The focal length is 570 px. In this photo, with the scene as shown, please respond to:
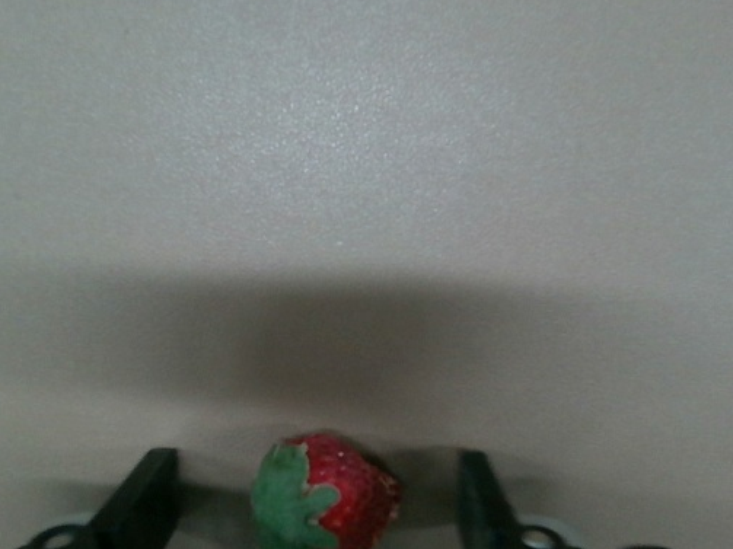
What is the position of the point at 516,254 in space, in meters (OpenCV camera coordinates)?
(0.038, -0.005, 0.144)

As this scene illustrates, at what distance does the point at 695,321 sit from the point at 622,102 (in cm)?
5.9

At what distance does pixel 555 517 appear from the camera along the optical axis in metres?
0.15

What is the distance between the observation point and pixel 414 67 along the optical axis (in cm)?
13.9

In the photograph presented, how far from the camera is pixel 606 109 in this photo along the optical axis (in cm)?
14.2

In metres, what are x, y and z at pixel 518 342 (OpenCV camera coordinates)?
(0.039, 0.017, 0.146)

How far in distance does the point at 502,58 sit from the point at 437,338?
0.07 m

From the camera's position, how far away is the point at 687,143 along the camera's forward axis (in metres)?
0.14

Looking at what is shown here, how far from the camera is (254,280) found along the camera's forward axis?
0.14m

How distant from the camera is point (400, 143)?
141 millimetres

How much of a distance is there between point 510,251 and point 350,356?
1.92 inches

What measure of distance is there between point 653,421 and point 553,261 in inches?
1.98

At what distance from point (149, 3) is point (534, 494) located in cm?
15.9

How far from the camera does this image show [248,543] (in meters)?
0.15

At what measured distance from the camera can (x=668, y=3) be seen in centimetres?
14.0

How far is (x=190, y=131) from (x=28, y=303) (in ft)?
0.20

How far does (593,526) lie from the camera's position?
0.497 feet

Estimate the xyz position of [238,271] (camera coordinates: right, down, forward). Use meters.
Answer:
(-0.033, -0.001, 0.142)
